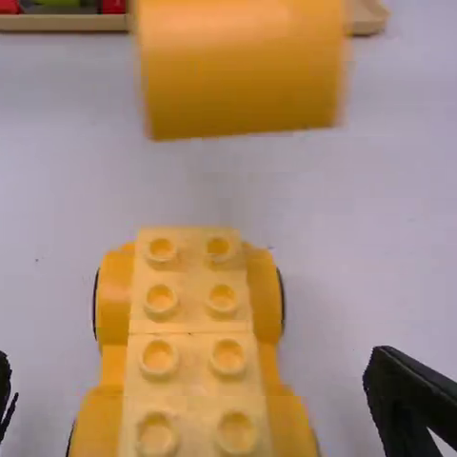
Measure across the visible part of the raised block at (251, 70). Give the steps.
Physical span ≈ 3.3 cm
Edge pixels: (141, 70), (345, 70)
Apparent span = 345 - 141 = 204 px
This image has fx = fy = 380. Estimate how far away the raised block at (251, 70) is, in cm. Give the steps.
Distance = focal length × physical span / apparent span = 380 × 3.3 / 204 = 6.1 cm
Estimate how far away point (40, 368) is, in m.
0.127
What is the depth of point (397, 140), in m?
0.228
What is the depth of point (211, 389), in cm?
8.4
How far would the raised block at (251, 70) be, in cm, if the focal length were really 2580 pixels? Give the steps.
Distance = focal length × physical span / apparent span = 2580 × 3.3 / 204 = 41.7 cm
